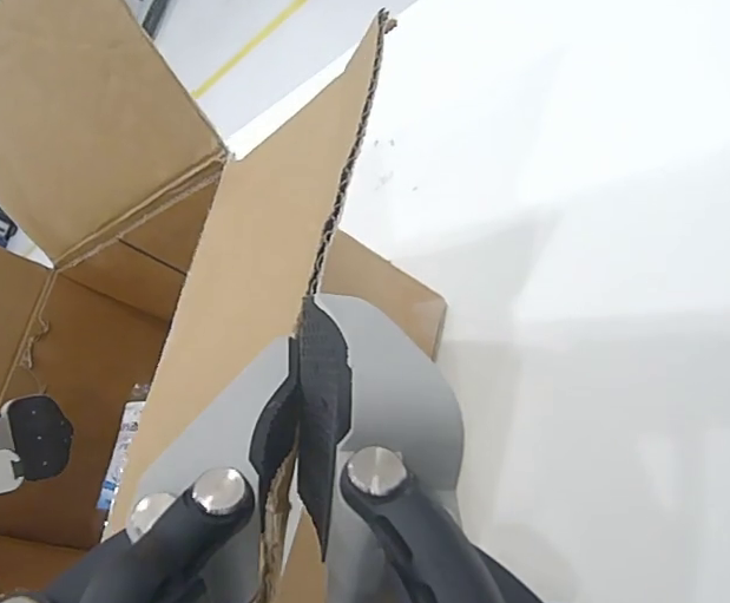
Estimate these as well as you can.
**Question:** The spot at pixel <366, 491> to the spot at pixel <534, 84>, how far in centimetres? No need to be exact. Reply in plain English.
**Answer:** A straight line from the spot at pixel <366, 491> to the spot at pixel <534, 84> would be 34 cm long.

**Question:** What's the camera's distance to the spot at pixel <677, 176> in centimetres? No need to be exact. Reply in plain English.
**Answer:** From the viewpoint of this photo, the spot at pixel <677, 176> is 27 cm away.

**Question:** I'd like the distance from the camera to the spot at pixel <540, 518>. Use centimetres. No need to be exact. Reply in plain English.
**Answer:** Along the camera's viewing axis, the spot at pixel <540, 518> is 25 cm out.

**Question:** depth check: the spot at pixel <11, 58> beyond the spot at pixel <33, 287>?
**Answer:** Nope

